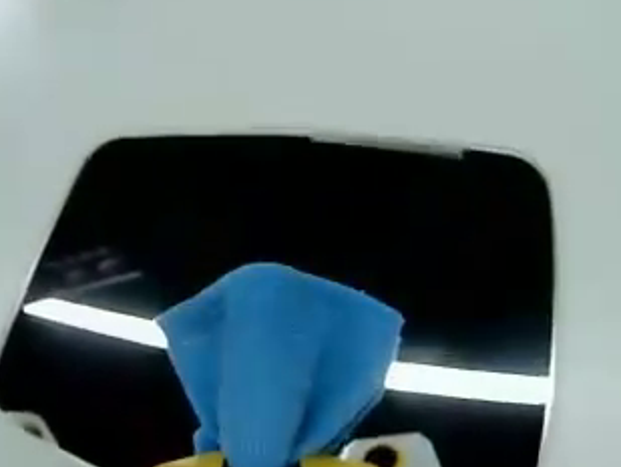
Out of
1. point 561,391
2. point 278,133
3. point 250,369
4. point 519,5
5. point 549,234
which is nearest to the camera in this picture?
point 250,369

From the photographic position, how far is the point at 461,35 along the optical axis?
0.219 metres

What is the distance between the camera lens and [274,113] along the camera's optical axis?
20.7 cm

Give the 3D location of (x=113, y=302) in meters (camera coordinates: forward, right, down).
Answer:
(0.163, -0.083, 0.029)

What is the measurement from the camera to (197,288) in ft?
0.524

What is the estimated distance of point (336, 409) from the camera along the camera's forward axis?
105mm

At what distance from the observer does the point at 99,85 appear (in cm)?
26.0

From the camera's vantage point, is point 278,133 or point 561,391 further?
point 278,133

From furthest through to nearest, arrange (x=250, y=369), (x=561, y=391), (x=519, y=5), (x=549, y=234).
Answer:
(x=519, y=5)
(x=549, y=234)
(x=561, y=391)
(x=250, y=369)

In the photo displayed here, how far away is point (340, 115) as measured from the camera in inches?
7.83

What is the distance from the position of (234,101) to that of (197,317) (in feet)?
0.463

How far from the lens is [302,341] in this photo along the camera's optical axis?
0.355 ft

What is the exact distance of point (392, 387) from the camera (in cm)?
13.0

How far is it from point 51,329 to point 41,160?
0.427ft

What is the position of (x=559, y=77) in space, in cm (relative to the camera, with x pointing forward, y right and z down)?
(19.3, 14.0, -8.6)

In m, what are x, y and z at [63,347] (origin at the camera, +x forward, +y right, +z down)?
(0.156, -0.106, 0.049)

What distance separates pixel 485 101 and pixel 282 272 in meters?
0.143

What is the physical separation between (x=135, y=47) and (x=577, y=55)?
11.82 inches

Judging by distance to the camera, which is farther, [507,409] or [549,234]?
[549,234]

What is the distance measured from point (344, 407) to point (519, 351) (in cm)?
6.6

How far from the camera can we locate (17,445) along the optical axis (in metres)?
0.138

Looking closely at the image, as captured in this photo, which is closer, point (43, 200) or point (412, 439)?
point (412, 439)
